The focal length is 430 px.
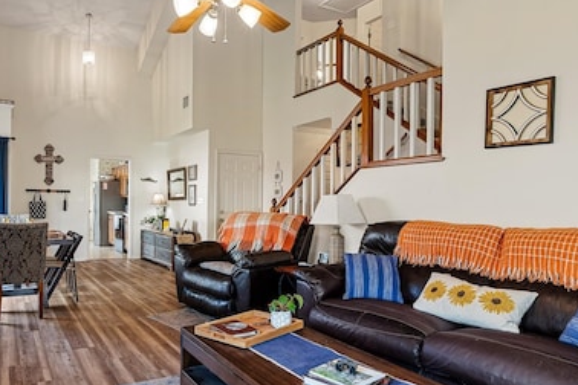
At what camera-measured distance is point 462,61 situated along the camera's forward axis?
3.69 meters

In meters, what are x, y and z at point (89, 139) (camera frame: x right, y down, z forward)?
(-3.85, -1.01, 7.76)

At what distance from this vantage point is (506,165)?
3.39 meters

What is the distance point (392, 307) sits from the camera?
294cm

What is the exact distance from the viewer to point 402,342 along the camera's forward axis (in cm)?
250

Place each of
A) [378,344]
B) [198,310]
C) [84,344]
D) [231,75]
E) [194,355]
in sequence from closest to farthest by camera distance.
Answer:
[194,355]
[378,344]
[84,344]
[198,310]
[231,75]

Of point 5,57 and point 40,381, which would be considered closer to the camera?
point 40,381

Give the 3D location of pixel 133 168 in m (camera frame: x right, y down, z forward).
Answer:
(-3.13, -0.47, 8.20)

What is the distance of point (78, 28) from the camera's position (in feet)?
24.3

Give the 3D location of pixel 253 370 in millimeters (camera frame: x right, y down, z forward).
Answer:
(-166, 775, 1836)

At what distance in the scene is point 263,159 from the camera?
7.21 metres

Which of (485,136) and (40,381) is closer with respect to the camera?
(40,381)

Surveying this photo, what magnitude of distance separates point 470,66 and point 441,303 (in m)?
1.93

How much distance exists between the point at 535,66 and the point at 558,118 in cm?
41

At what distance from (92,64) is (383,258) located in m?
6.95

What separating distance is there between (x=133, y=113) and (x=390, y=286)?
672cm

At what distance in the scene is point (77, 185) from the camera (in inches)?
298

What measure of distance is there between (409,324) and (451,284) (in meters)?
0.49

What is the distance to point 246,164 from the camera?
7144 mm

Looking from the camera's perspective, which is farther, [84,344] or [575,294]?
[84,344]

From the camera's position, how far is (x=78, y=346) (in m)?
3.23

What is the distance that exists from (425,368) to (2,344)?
3169mm

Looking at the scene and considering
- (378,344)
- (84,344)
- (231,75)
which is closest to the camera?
(378,344)
